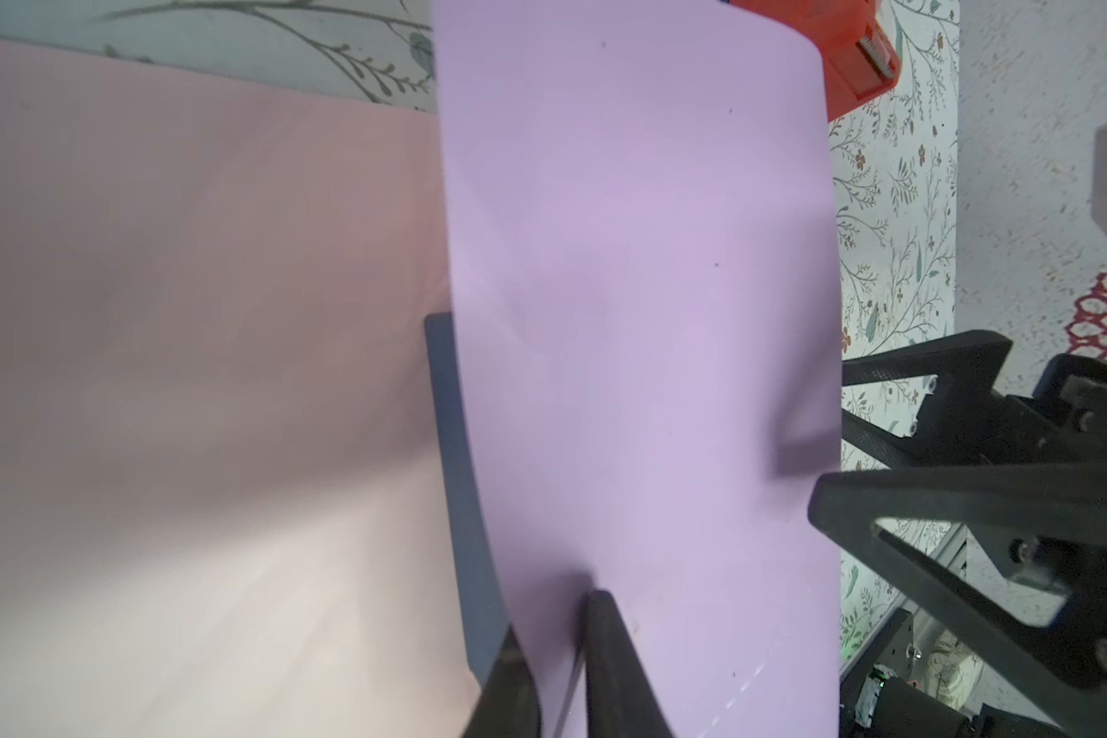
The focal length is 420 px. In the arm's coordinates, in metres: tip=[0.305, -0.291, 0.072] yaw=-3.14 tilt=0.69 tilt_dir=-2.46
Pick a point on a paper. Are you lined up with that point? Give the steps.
Paper: pixel (644, 258)
Spot straight below the gripper: (565, 618)
Offset right in the picture ≈ 0.010 m
Offset up in the picture ≈ 0.073 m
Picture right, in the arm's axes = (cos(yaw), sin(yaw)) = (cos(-3.14), sin(-3.14)) = (-1.000, -0.002)
Picture up, in the arm's axes = (-sin(yaw), cos(yaw)) = (0.002, -1.000)
Move = offset right × picture right + offset up × picture up = 0.010 × (-1.000, -0.002) + 0.073 × (0.002, -1.000) = (-0.010, -0.073) m
New position = tip + move = (0.305, -0.291) + (-0.010, -0.073) = (0.295, -0.364) m
Length of the move = √((-0.010)² + (-0.073)²) = 0.074 m
Lined up (within 0.02 m)? 0.074 ≥ 0.02, so no
